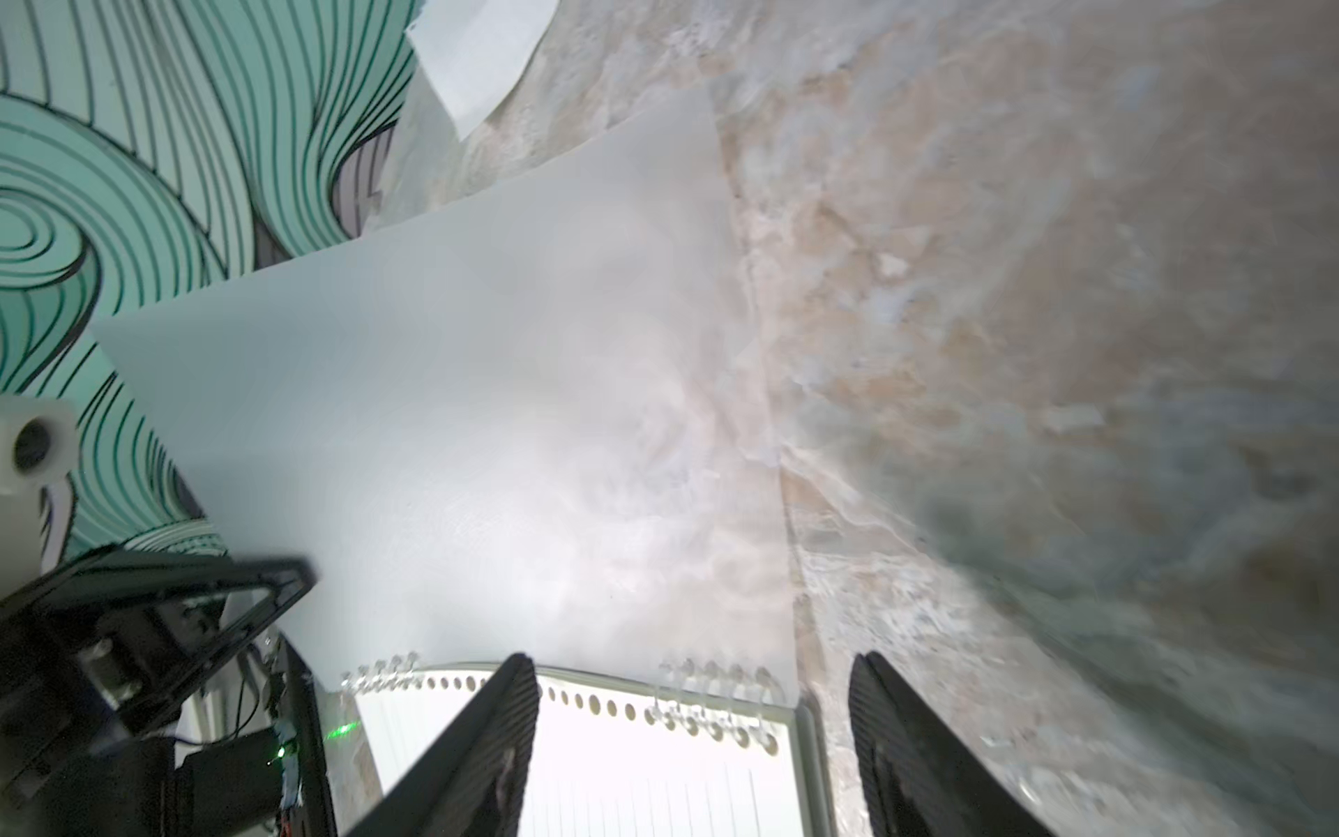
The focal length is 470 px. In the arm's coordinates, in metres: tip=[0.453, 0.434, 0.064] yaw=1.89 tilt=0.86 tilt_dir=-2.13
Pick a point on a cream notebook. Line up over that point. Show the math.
Cream notebook: pixel (667, 759)
Spot straight below the gripper: (790, 625)
Error right in the picture ≈ -0.047 m
Error up in the picture ≈ -0.047 m
Picture right, in the arm's axes = (cos(yaw), sin(yaw)) = (cos(1.89), sin(1.89)) = (-0.314, 0.949)
Picture up, in the arm's axes = (-sin(yaw), cos(yaw)) = (-0.949, -0.314)
Move = error right × picture right + error up × picture up = -0.047 × (-0.314, 0.949) + (-0.047) × (-0.949, -0.314) = (0.059, -0.030) m
Goal = tip + move = (0.453, 0.434) + (0.059, -0.030) = (0.512, 0.404) m
Distance to move = √(0.059² + (-0.030)²) = 0.066 m
Lined up already (within 0.02 m)? 0.066 ≥ 0.02, so no
